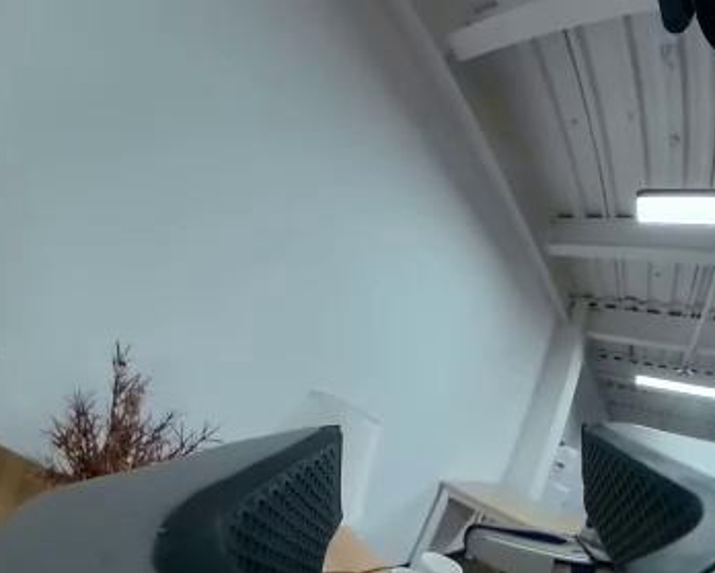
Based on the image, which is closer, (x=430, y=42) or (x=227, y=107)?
(x=227, y=107)

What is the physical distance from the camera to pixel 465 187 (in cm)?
157.0

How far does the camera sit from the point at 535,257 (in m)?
1.928

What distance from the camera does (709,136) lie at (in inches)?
31.94

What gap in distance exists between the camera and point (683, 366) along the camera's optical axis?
1.904 meters

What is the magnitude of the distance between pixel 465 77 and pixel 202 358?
1.675m

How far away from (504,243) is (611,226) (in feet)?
2.621

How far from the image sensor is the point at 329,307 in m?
1.202

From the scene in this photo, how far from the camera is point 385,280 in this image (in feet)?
4.337

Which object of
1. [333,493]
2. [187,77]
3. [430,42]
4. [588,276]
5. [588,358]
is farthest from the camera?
[588,358]

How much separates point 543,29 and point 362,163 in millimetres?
962

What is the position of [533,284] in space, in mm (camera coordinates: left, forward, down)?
(-1279, 2032, -1)

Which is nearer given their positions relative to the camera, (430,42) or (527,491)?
(430,42)

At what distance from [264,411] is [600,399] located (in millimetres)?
4129

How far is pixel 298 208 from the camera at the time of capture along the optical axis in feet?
3.676

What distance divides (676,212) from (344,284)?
1511mm

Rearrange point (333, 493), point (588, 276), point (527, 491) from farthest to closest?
point (588, 276)
point (527, 491)
point (333, 493)

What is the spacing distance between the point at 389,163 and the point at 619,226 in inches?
64.03

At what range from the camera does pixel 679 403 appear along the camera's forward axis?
2306mm

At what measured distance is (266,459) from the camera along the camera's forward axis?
0.086 m

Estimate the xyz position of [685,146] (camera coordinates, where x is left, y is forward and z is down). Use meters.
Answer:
(-1.703, 0.955, -0.759)

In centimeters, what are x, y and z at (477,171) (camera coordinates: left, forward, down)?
(-67.3, 162.5, -67.6)
